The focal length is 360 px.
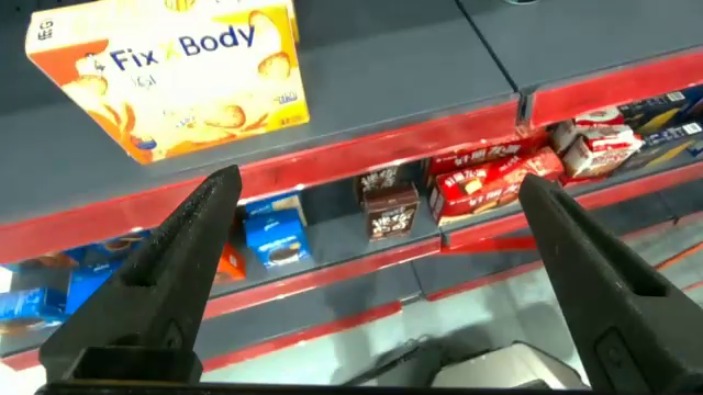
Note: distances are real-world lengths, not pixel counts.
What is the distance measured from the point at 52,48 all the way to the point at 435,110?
0.960 ft

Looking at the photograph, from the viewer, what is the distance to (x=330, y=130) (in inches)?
13.48

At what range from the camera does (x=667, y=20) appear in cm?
40.1

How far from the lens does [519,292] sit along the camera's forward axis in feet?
3.869

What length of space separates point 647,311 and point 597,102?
16.08 inches

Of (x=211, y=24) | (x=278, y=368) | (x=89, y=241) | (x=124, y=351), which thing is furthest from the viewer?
(x=278, y=368)

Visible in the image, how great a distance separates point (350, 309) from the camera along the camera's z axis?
1.009 metres

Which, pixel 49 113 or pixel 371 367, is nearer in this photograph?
pixel 49 113

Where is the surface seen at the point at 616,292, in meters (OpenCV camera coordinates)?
(0.058, 0.019, 0.078)

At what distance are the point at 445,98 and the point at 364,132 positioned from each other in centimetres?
9.0

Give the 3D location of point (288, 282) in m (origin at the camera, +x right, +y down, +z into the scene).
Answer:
(-0.113, 0.148, 0.690)

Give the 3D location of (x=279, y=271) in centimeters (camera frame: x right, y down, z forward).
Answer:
(-12.9, 12.7, 68.8)

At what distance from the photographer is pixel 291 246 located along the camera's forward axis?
24.67 inches

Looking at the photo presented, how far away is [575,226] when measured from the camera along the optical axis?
96 millimetres

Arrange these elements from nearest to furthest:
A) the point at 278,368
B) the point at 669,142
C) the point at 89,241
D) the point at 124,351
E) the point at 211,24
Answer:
1. the point at 124,351
2. the point at 211,24
3. the point at 89,241
4. the point at 669,142
5. the point at 278,368

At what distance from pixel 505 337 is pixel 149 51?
47.67 inches

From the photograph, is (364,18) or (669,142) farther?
(669,142)

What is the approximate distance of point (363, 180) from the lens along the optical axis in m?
0.654

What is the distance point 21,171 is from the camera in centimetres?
33.5

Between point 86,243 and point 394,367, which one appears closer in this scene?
point 86,243

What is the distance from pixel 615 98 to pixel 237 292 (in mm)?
635

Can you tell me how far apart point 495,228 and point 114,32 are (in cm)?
69.9

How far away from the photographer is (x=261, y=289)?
683 mm
